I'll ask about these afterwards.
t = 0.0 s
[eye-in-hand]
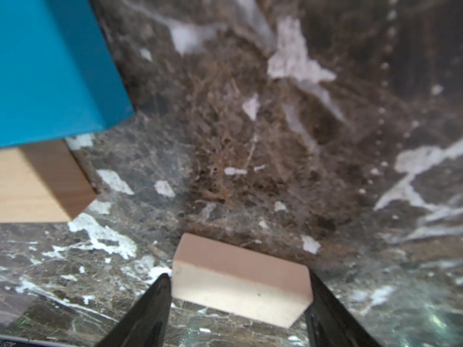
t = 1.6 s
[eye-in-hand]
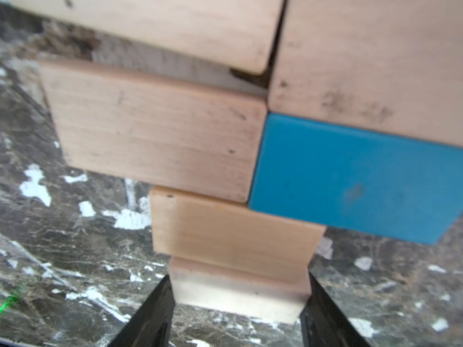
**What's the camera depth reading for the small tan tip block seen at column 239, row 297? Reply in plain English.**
About 84 mm from the camera.

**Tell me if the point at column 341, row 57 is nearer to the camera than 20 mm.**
Nope

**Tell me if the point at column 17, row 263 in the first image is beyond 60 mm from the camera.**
Yep

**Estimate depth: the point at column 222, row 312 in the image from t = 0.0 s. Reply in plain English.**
Looks like 130 mm.

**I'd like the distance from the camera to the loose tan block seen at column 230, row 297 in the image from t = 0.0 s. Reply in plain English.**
Approximately 86 mm.

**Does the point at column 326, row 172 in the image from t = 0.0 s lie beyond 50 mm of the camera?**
Yep

